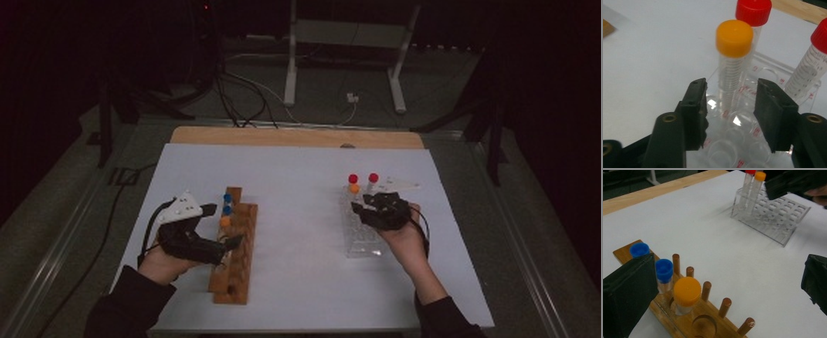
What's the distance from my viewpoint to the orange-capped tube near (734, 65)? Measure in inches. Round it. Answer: 4 in.
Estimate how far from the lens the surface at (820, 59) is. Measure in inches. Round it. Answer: 4 in.
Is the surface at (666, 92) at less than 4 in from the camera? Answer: No.
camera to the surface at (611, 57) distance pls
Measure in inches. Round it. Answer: 9 in.
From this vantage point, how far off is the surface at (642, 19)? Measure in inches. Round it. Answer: 11 in.
